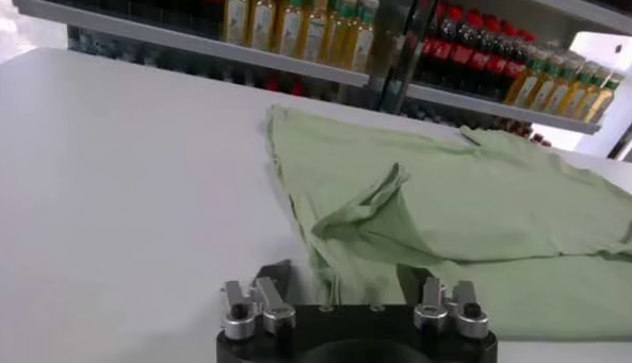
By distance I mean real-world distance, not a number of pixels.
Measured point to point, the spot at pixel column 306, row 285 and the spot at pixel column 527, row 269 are 19 cm apart.
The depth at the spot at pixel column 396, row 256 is 27 cm.
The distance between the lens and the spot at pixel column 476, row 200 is 38 cm.
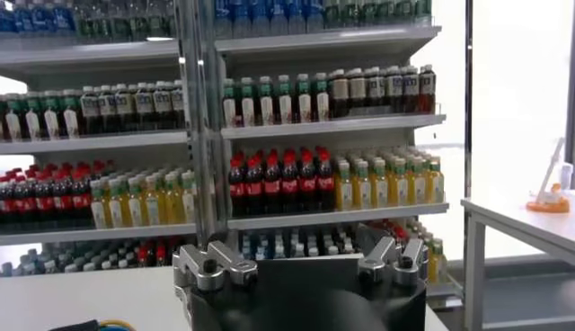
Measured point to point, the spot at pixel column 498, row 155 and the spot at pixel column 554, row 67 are 57 cm apart.
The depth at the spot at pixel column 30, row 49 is 116 cm.
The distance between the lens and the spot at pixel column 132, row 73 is 137 cm.
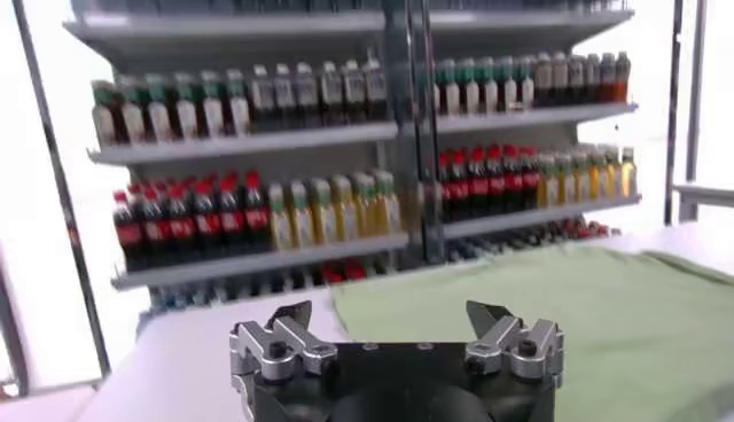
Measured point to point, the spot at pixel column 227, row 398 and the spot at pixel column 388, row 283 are 25 cm apart.
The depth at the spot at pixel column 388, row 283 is 52 cm.
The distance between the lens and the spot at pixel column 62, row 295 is 165 cm.
